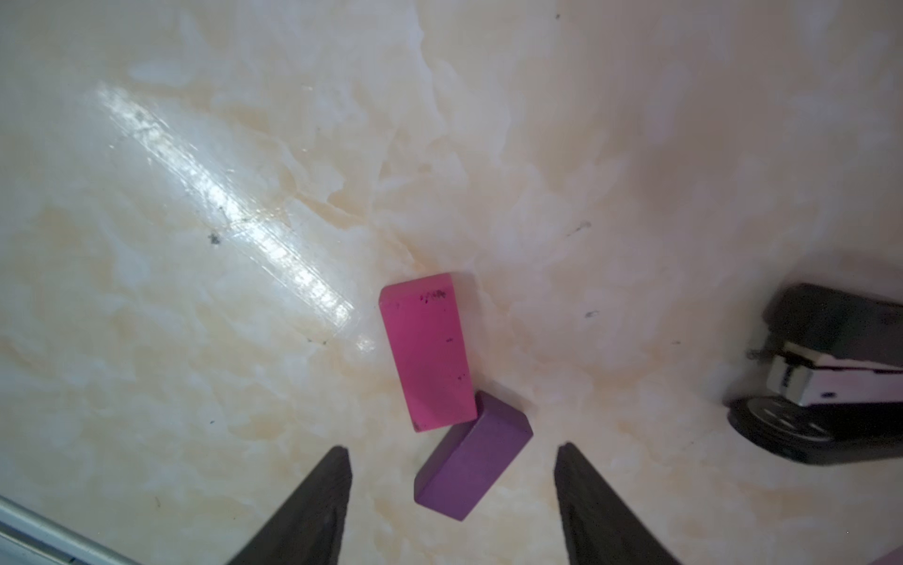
Query: Pulling a blind down over this picture from the top, which disappears first: the magenta block at (429, 353) or the purple block at (471, 457)?
Result: The magenta block
Query: If you read the image row by row starting at the top edge, which of the magenta block at (429, 353) or the purple block at (471, 457) comes up first?
Result: The magenta block
